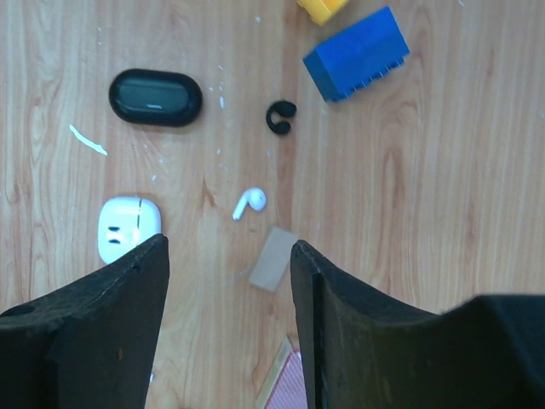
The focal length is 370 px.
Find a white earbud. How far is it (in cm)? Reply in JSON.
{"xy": [250, 201], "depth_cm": 29.0}
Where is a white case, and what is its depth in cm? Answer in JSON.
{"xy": [127, 226], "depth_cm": 26.4}
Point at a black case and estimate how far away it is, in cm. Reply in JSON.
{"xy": [155, 96], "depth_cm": 25.9}
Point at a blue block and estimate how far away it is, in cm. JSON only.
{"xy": [356, 53], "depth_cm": 26.5}
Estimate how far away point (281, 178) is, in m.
0.301
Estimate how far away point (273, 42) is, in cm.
28.8
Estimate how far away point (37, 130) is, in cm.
27.2
